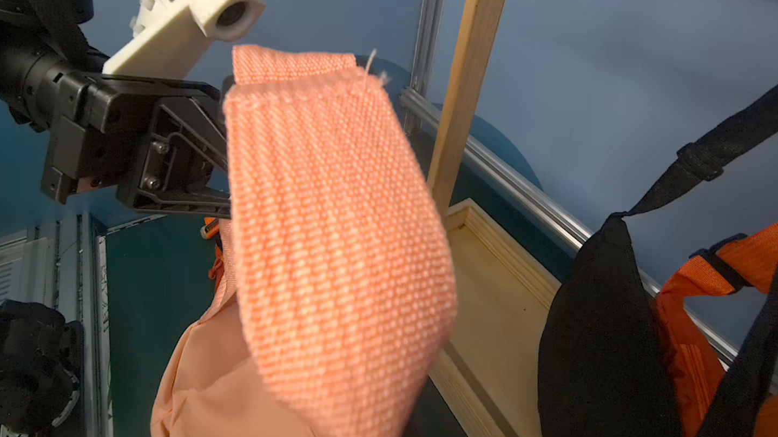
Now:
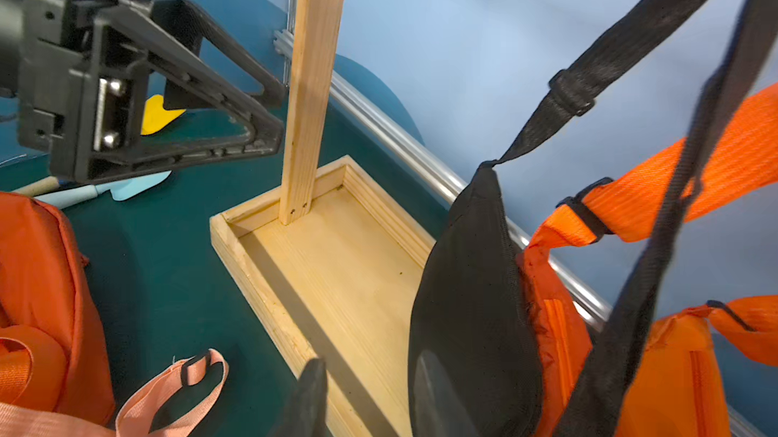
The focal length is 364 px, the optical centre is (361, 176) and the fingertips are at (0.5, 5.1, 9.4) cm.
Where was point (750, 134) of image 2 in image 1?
out of view
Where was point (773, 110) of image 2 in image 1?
out of view
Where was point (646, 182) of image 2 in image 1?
[776, 240]
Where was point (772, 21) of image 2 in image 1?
out of view
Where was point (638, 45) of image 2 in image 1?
[760, 129]
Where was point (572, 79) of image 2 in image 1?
[700, 151]
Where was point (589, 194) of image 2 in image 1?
[724, 247]
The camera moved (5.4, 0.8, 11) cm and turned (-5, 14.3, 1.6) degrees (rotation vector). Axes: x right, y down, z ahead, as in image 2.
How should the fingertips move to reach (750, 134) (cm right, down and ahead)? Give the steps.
Match in image 1: out of view, so can't triangulate
Depth ~ 17.4 cm
Right of the camera ~ 18.7 cm
Down from the camera ~ -1.8 cm
From the fingertips = (right, down, depth) - fingertips = (18.7, -1.8, 17.4) - (0.5, 5.1, 9.4) = (18.2, -6.9, 8.0) cm
Is that point where the fingertips would close? no
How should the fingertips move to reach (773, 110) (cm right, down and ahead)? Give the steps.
Match in image 1: out of view, so can't triangulate
Depth ~ 16.8 cm
Right of the camera ~ 19.1 cm
Down from the camera ~ -2.8 cm
From the fingertips = (right, down, depth) - fingertips = (19.1, -2.8, 16.8) - (0.5, 5.1, 9.4) = (18.6, -7.9, 7.4) cm
Is that point where the fingertips would close? no
